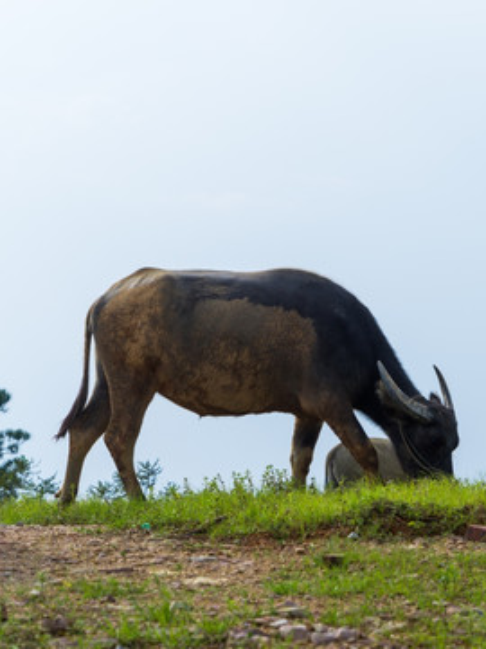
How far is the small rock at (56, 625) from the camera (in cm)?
1085.2
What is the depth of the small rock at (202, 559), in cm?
1502.7
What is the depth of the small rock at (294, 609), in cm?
1120.3
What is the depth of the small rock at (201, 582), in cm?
1335.5
